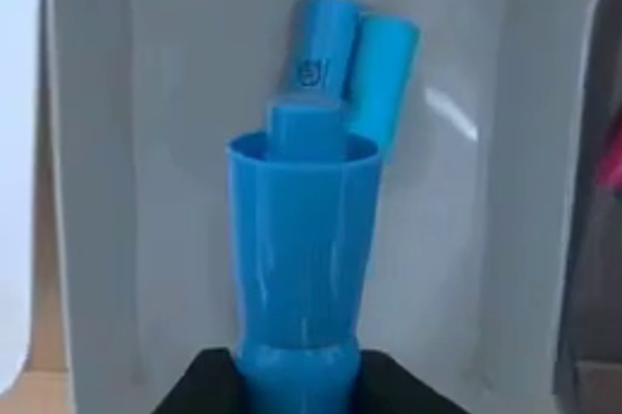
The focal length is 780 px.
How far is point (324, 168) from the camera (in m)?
0.083
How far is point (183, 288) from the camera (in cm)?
27.2
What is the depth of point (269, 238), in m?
0.086
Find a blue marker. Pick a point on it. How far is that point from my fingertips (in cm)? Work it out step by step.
Where the fingertips would meet: pixel (301, 394), depth ≈ 11.0 cm
Blue marker: pixel (326, 22), depth ≈ 23.6 cm
Forward = object depth − fingertip depth = 23.6 − 11.0 = 12.6 cm
Right of the fingertips ≈ 2.0 cm
Down from the fingertips ≈ -9.1 cm
Distance = √(forward² + right² + down²) = √(12.6² + 2.0² + (-9.1)²) = 15.7 cm
